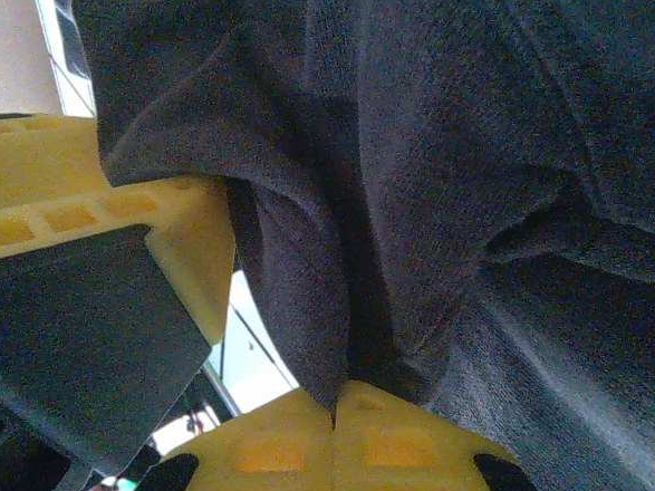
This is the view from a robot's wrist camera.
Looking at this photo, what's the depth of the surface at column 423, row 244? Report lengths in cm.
Estimated at 7.9 centimeters.
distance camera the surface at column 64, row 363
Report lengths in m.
Somewhere near 0.077 meters.
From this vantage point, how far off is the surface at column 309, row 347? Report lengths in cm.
It's roughly 10.3 centimeters from the lens.
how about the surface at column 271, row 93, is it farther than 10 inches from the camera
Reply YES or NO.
NO
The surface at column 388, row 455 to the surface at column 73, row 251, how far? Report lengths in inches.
That's roughly 2.5 inches.
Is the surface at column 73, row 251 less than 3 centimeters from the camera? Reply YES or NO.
NO
